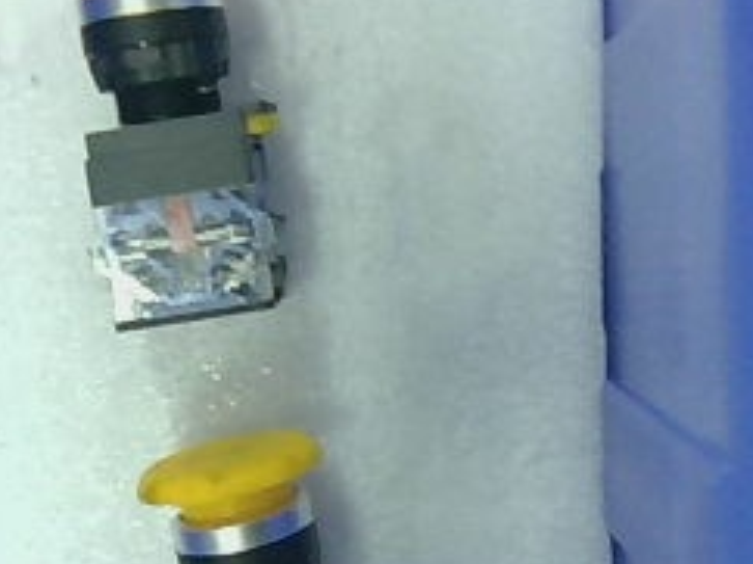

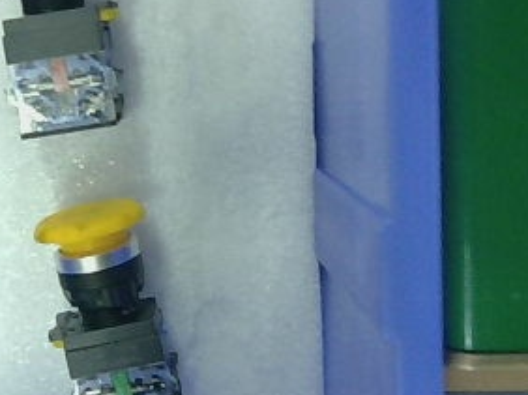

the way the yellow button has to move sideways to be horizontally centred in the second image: right.
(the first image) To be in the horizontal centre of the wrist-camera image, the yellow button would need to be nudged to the right.
